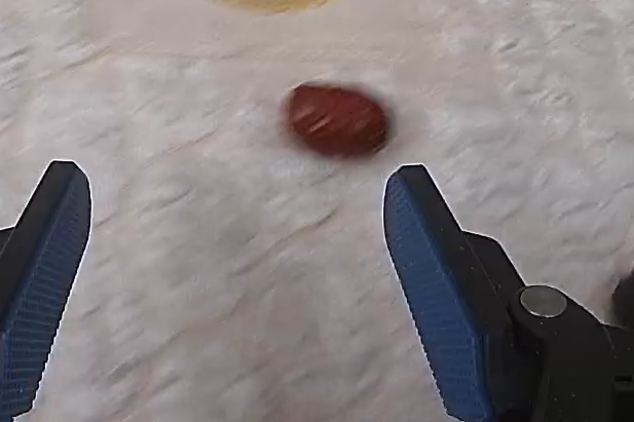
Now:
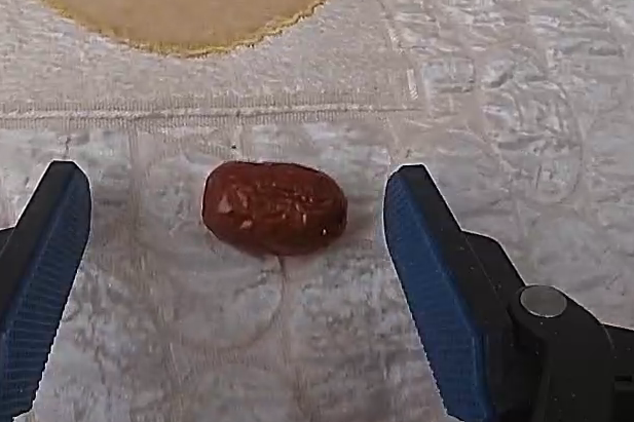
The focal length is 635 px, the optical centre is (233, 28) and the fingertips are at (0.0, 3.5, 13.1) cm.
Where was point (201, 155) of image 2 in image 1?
[280, 83]
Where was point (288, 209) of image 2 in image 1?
[349, 117]
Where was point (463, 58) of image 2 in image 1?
[479, 28]
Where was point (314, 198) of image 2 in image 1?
[370, 109]
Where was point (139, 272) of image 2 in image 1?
[230, 167]
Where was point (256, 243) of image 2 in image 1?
[325, 144]
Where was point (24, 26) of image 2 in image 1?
out of view
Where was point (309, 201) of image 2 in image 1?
[365, 112]
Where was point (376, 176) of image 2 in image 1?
[411, 111]
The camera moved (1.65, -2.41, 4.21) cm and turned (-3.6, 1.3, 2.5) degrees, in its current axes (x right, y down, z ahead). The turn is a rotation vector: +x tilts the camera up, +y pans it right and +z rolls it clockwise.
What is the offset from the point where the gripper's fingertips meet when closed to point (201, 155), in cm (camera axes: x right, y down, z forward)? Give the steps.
Same point in image 1: (280, 83)
Lens distortion: small
Without the rotation = (280, 83) rotated by (3.6, -1.3, -2.5) degrees = (267, 41)
Disparity in y = 41 - 155 = -114 px
Pixels from centre = 41 - 28 = 13 px
Depth = (focal length * move down - pixels from centre * move ahead) / disparity = (635 * (-2.41) - 13 * 4.21) / (-114) = (-1530.35 - 54.73) / (-114) = -1585.08 / (-114) = 13.9 cm
Right of the camera = (x - centre x) * depth / focal length = (201 - 233) * 13.9 / 635 = -0.7 cm
Down from the camera = (y - centre y) * depth / focal length = (155 - 28) * 13.9 / 635 = 2.8 cm
Offset = (right, down, depth) - fingertips = (-0.7, 2.8, 13.9) - (0.0, 3.5, 13.1) = (-0.7, -0.7, 0.8) cm
If I closed now, would that point be between the fingertips? maybe
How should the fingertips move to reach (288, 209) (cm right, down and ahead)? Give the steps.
Same point in image 1: (349, 117)
Lens distortion: small
Without the rotation = (349, 117) rotated by (3.6, -1.3, -2.5) degrees = (336, 72)
Disparity in y = 72 - 209 = -137 px
Pixels from centre = 72 - 28 = 44 px
Depth = (focal length * move down - pixels from centre * move ahead) / disparity = (635 * (-2.41) - 44 * 4.21) / (-137) = (-1530.35 - 185.24) / (-137) = -1715.59 / (-137) = 12.5 cm
Right of the camera = (x - centre x) * depth / focal length = (288 - 233) * 12.5 / 635 = 1.1 cm
Down from the camera = (y - centre y) * depth / focal length = (209 - 28) * 12.5 / 635 = 3.6 cm
Offset = (right, down, depth) - fingertips = (1.1, 3.6, 12.5) - (0.0, 3.5, 13.1) = (1.1, 0.1, -0.6) cm
If I closed now, would that point be between the fingertips? yes
